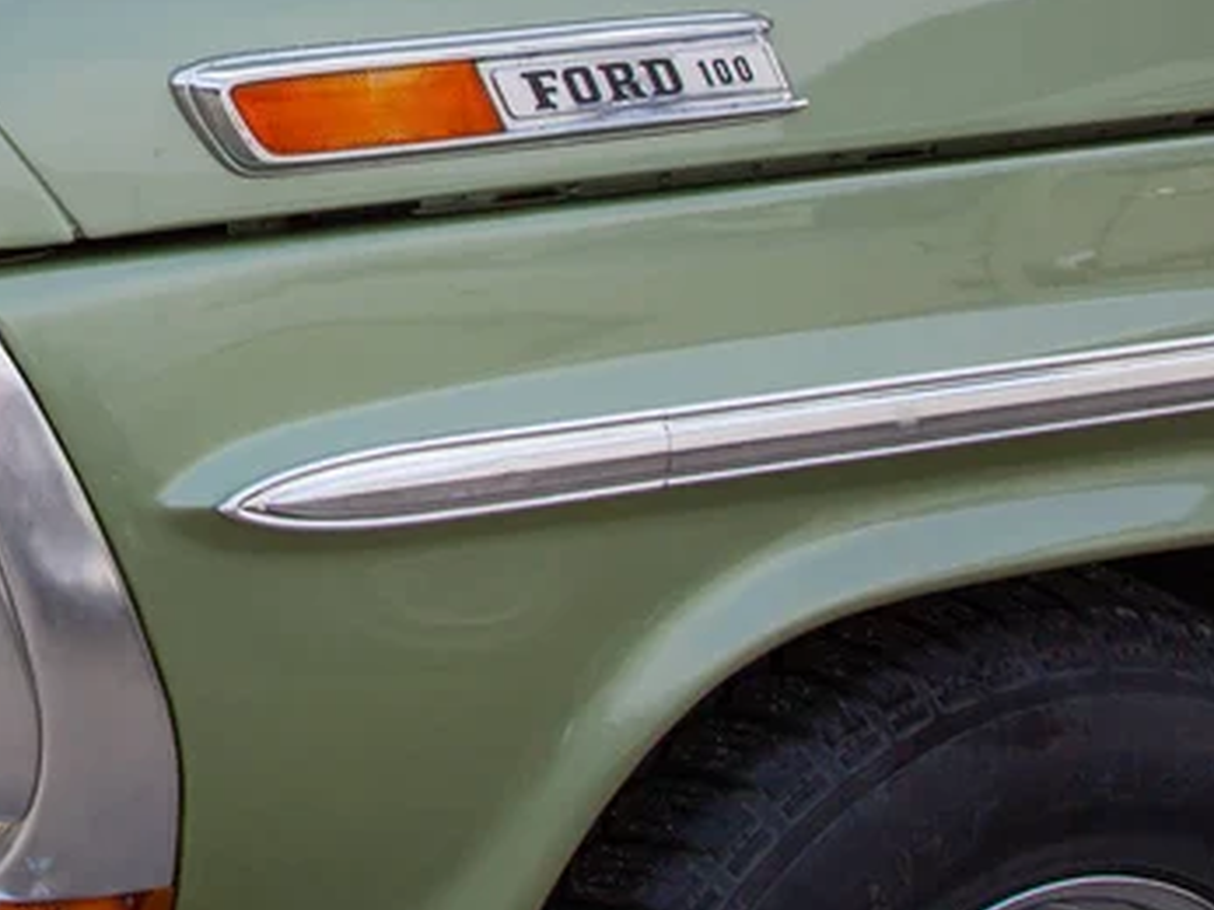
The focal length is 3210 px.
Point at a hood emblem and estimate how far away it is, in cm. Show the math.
Position in the image: (488, 92)
Endpoints: (187, 113), (781, 64)
Size in pixels = √((781 − 187)² + (113 − 64)²) = 596 px
Actual size ≈ 31.2 cm
Depth = focal length × actual size / size in pixels = 3210 × 31.2 / 596 = 168.0 cm
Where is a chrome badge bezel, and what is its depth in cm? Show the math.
Position in the image: (498, 68)
Endpoints: (176, 103), (785, 68)
Size in pixels = √((785 − 176)² + (103 − 68)²) = 610 px
Actual size ≈ 32.3 cm
Depth = focal length × actual size / size in pixels = 3210 × 32.3 / 610 = 170.0 cm
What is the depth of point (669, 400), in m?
1.70
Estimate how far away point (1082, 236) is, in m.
1.78
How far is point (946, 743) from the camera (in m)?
1.80
